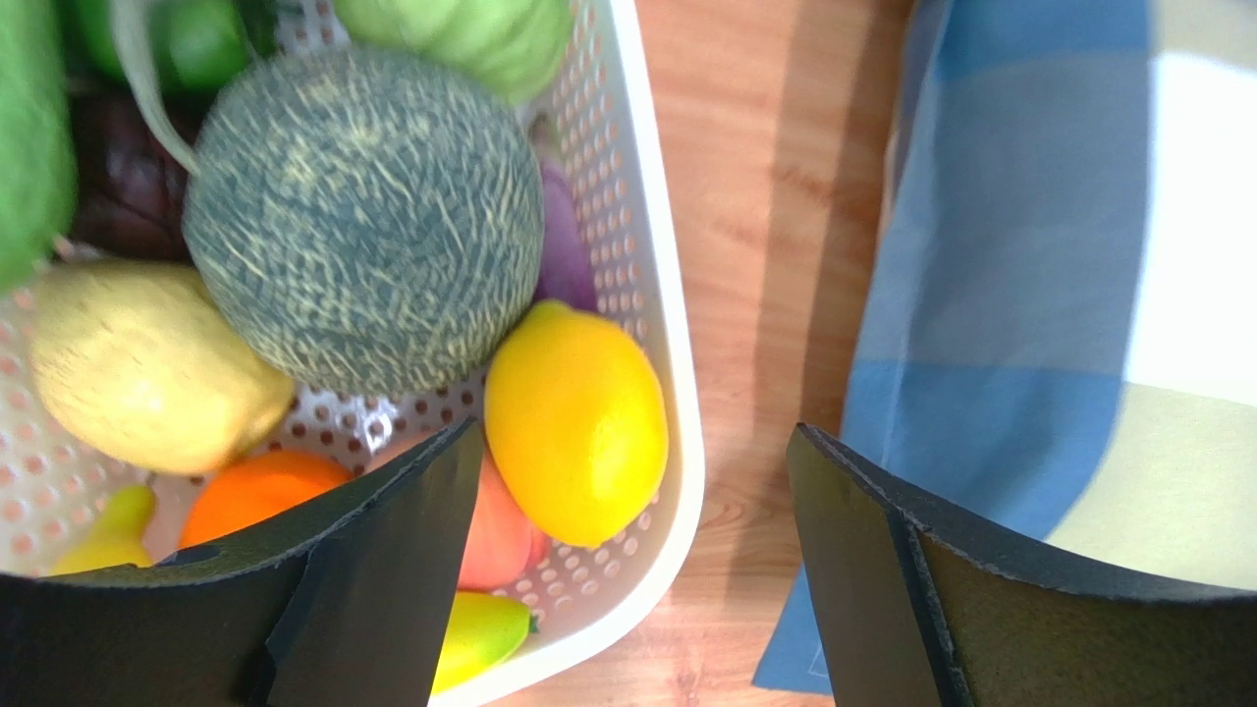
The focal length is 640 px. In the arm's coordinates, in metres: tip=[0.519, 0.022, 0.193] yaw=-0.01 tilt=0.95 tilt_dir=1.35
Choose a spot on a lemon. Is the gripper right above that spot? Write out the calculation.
Lemon: pixel (576, 419)
Going straight down, the gripper lands at: (580, 425)
Offset right in the image ~ -0.002 m
Offset up in the image ~ 0.002 m
Image right, in the arm's axes = (cos(yaw), sin(yaw)) = (cos(-0.01), sin(-0.01)) = (1.000, -0.010)
Image up, in the arm's axes = (-sin(yaw), cos(yaw)) = (0.010, 1.000)
Move = offset right * image right + offset up * image up = -0.002 * (1.000, -0.010) + 0.002 * (0.010, 1.000) = (-0.002, 0.002) m
New position = tip + move = (0.519, 0.022) + (-0.002, 0.002) = (0.517, 0.024) m
Distance to move = sqrt((-0.002)**2 + 0.002**2) = 0.003 m
Lined up (within 0.02 m)? 0.003 < 0.02, so yes
